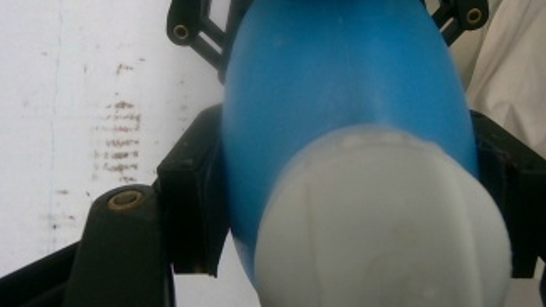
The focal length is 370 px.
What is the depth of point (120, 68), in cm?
32.9
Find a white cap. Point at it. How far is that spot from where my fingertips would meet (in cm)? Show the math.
Where the fingertips would meet: at (334, 129), depth ≈ 11.4 cm
White cap: at (383, 231), depth ≈ 5.2 cm
Forward = object depth − fingertip depth = 5.2 − 11.4 = -6.2 cm
Right of the fingertips ≈ 0.2 cm
Down from the fingertips ≈ 1.1 cm
Straight-line distance = √(forward² + right² + down²) = √((-6.2)² + 0.2² + 1.1²) = 6.3 cm
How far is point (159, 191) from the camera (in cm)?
7.4
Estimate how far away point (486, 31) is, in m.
0.444
